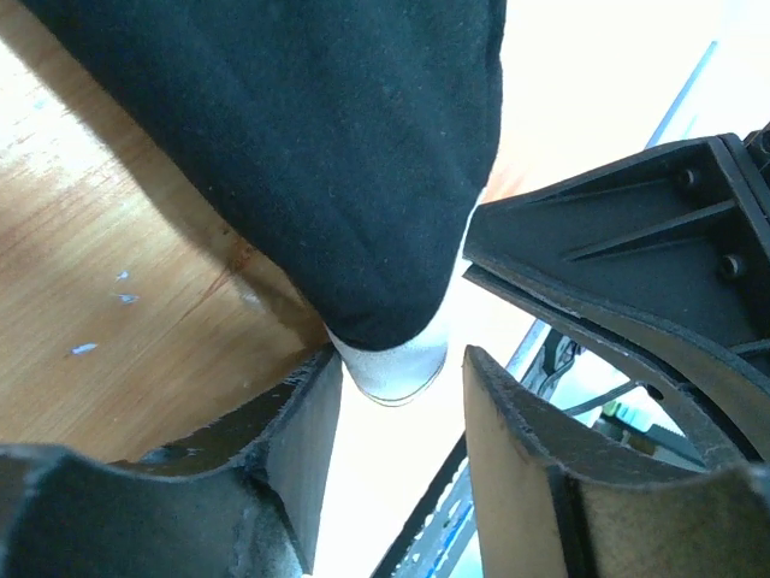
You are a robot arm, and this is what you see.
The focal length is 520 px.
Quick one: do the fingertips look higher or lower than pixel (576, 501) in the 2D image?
Higher.
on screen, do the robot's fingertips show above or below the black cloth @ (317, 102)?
Below.
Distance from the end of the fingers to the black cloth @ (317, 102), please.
Roughly 7.9 cm.
